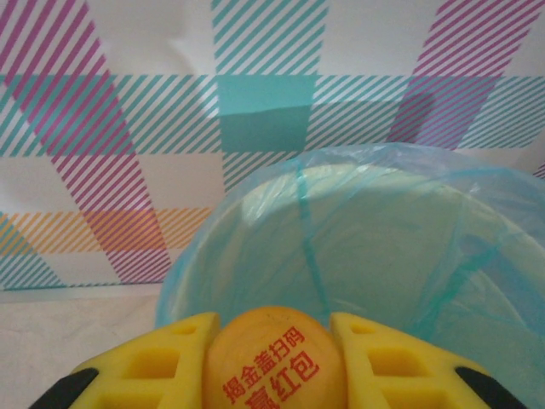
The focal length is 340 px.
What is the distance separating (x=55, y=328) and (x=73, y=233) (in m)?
0.153

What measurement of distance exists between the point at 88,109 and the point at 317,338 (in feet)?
1.007

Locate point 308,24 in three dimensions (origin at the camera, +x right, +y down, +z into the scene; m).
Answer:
(0.031, -0.141, 0.259)

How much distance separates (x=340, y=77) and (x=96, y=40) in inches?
7.89

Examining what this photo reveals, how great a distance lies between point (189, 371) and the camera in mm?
63

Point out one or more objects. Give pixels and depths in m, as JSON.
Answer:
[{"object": "blue liner", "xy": [409, 247], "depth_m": 0.288}, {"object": "orange bottle", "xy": [272, 341], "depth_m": 0.072}]

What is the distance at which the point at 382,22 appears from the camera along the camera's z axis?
26.3 cm

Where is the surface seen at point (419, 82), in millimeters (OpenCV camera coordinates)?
(140, -114, 307)

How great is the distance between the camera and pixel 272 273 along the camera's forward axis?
0.333 m

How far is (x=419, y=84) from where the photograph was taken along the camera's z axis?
1.013 feet

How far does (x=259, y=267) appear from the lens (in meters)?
0.313

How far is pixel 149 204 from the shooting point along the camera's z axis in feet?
1.320

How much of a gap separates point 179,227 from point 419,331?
30.4 centimetres

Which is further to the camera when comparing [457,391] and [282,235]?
[282,235]

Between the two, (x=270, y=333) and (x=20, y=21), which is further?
(x=20, y=21)

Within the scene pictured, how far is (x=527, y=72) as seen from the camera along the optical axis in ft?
1.012

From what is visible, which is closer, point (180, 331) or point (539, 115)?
point (180, 331)

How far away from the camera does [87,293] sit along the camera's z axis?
20.41 inches
